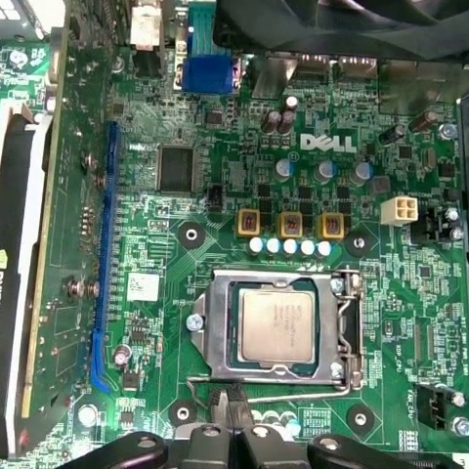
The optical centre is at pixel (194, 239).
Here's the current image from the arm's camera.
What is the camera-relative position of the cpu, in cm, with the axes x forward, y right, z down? 16.2, 3.5, 3.6
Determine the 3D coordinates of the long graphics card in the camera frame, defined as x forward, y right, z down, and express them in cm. 9.5, -4.6, 1.4
